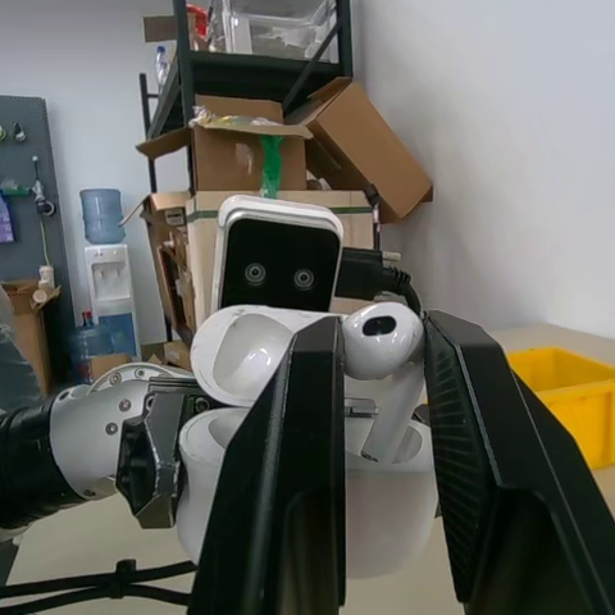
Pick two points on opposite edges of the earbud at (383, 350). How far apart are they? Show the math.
Physical size ≈ 1.5 cm
Edge pixels: (381, 304), (385, 377)
Size in pixels = √((385 − 381)² + (377 − 304)²) = 73 px
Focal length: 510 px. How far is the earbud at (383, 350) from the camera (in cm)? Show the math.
Depth = focal length × physical size / size in pixels = 510 × 1.5 / 73 = 10.5 cm
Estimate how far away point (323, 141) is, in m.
1.06
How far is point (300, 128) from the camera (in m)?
1.03
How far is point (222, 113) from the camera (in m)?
1.09
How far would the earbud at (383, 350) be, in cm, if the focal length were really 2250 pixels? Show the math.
Depth = focal length × physical size / size in pixels = 2250 × 1.5 / 73 = 46.2 cm
